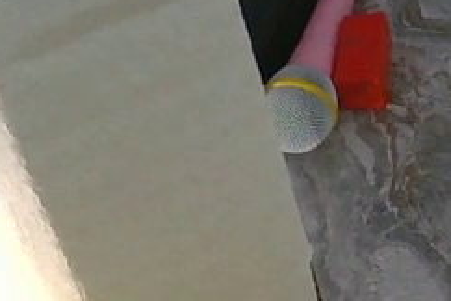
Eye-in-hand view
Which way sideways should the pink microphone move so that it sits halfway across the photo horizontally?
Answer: Left.
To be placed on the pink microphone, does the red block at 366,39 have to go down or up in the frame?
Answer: Down.
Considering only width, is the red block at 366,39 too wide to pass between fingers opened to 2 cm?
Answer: Yep.
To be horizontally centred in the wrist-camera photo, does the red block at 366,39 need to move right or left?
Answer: Left.
